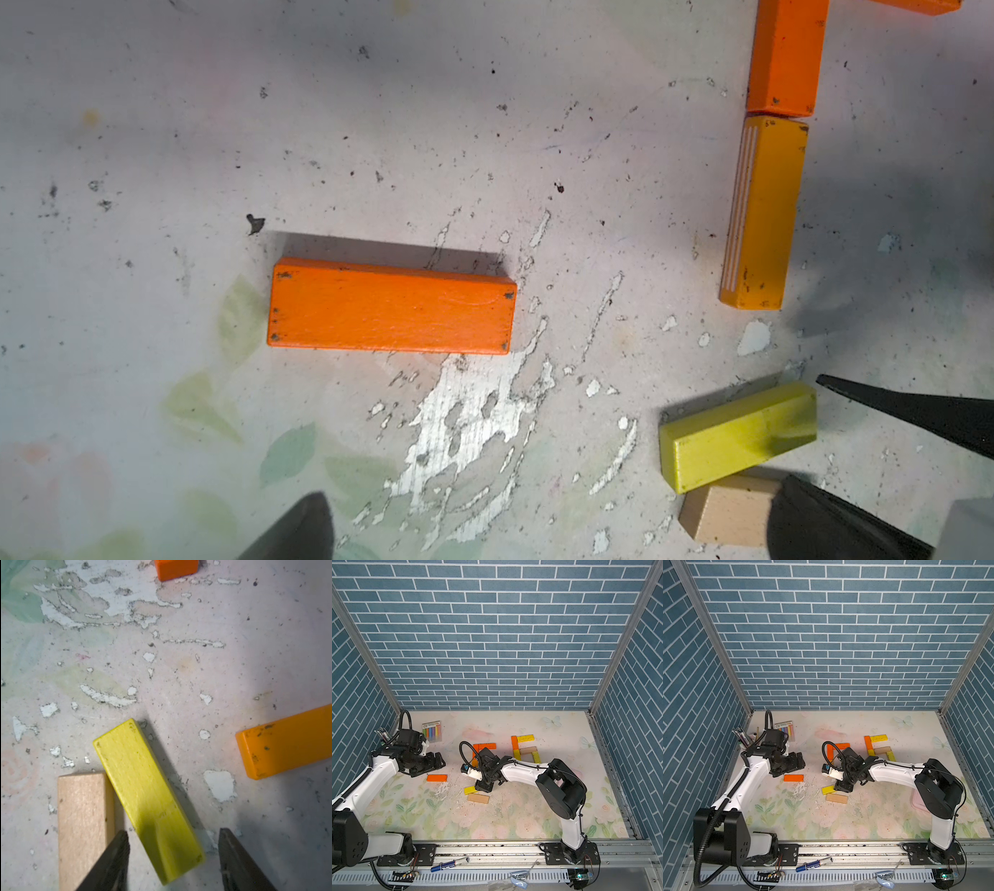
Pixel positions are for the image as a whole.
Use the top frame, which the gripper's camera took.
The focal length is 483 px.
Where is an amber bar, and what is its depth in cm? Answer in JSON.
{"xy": [767, 211], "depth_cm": 23.2}
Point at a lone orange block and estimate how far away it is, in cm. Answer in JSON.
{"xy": [392, 304], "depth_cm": 18.3}
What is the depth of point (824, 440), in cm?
28.3
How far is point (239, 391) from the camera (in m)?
0.183
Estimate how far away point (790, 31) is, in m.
0.223
